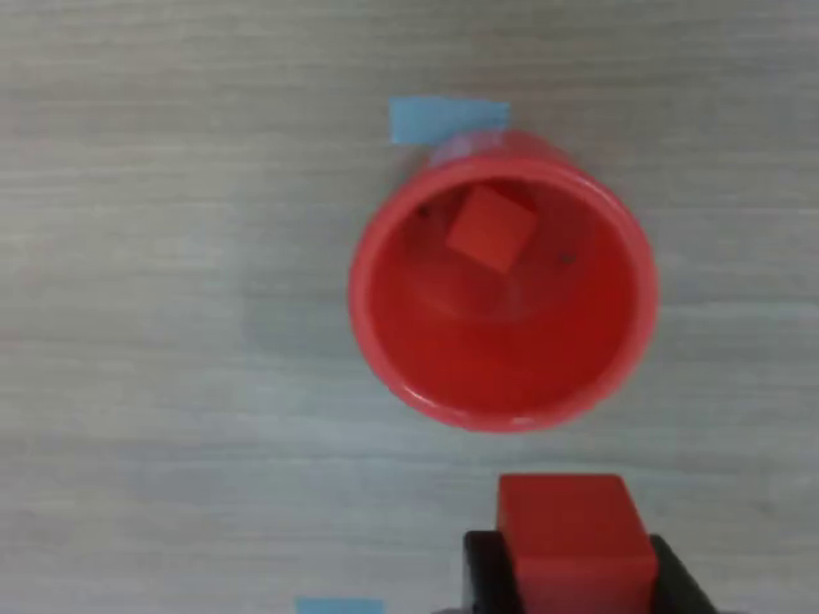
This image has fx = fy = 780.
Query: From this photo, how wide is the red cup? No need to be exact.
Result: Maybe 0.09 m.
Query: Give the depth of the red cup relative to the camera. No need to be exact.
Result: Maybe 0.32 m.
